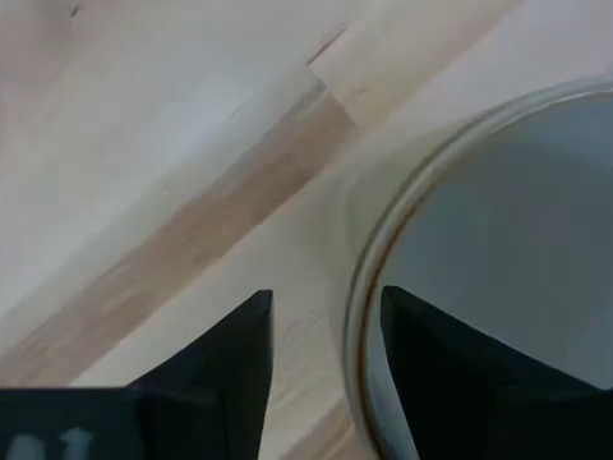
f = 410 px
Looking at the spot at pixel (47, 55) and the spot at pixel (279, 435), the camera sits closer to the spot at pixel (47, 55).
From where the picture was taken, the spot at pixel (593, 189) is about 19 cm away.
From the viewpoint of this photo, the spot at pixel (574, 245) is 19 cm away.
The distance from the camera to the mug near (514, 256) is 19 cm.
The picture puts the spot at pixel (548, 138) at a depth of 19 cm.
